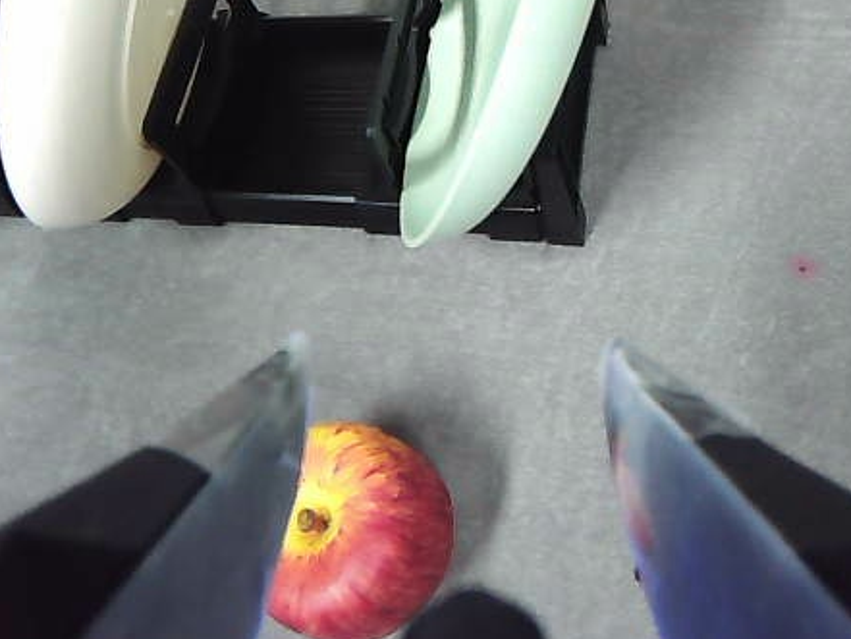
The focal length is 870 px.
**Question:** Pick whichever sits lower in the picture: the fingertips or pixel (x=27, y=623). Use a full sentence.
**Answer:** Pixel (x=27, y=623) is lower in the picture.

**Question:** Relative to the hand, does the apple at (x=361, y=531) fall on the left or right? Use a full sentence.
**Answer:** To grasp the apple at (x=361, y=531), the jaws have to slide left.

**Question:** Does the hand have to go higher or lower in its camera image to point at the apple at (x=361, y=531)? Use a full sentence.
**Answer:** To face the apple at (x=361, y=531) head-on, the arm should shift in its camera frame down.

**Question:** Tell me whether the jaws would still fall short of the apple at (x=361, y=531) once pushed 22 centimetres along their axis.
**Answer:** no

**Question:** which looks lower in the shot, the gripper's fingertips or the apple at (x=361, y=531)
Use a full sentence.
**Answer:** In the shot, the apple at (x=361, y=531) appears lower than the gripper's fingertips.

